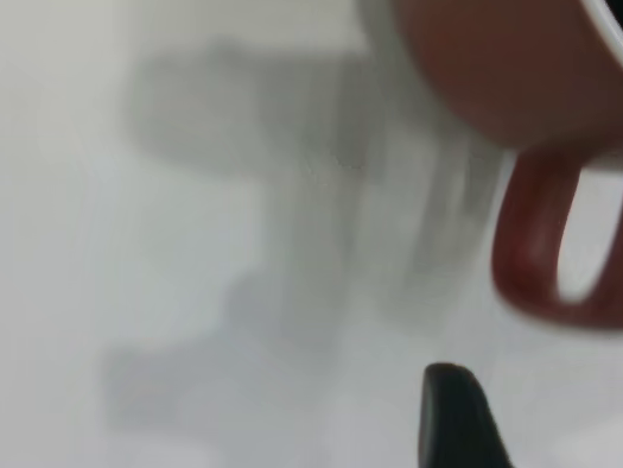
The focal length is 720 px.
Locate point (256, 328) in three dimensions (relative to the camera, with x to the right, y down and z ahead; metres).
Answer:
(-0.015, 0.027, 0.205)

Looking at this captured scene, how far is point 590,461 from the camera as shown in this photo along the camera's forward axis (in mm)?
220

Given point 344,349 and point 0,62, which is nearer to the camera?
point 0,62

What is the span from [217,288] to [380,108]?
66 millimetres

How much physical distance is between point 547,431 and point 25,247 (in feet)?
0.519

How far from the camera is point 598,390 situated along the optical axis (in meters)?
0.215

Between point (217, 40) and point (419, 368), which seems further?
point (419, 368)

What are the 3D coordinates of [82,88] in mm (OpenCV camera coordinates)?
(-59, -37, 188)

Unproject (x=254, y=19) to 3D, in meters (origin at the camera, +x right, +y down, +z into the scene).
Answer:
(-0.015, -0.055, 0.187)

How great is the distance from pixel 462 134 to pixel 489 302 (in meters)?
0.048

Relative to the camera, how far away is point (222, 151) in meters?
0.194

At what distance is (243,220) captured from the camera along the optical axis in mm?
198

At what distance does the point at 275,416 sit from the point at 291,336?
25mm

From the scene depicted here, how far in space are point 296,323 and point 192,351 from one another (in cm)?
3.0

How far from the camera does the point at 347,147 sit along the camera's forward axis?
0.196 metres

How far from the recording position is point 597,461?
0.721ft

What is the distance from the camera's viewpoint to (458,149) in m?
0.199

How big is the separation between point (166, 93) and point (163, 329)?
0.065 m

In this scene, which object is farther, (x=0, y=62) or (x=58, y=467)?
(x=58, y=467)

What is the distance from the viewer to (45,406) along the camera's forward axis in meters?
0.207

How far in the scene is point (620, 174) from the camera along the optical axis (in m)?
0.203
